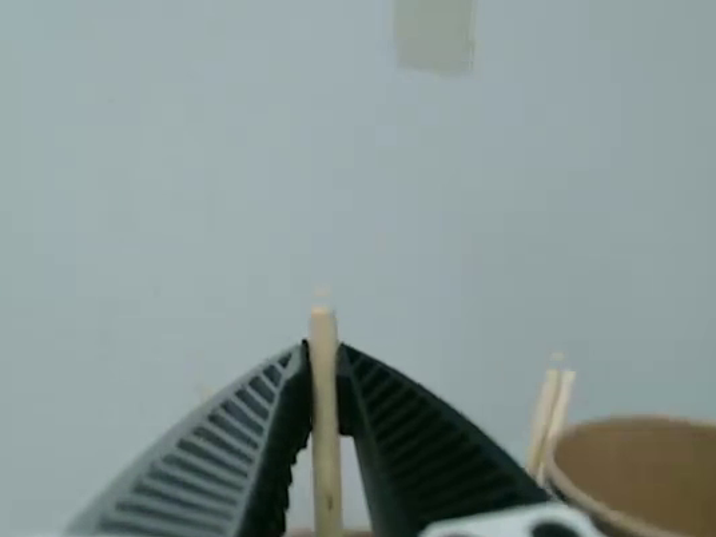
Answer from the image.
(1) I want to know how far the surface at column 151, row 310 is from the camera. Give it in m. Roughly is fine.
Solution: 0.36 metres
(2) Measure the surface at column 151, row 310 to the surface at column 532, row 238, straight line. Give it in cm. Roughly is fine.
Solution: 25 centimetres
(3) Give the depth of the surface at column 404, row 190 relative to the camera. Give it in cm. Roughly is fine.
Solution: 38 centimetres
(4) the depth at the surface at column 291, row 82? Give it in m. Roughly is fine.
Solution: 0.35 metres
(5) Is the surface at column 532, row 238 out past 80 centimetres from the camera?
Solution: Nope
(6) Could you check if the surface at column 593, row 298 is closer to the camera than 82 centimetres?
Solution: Yep
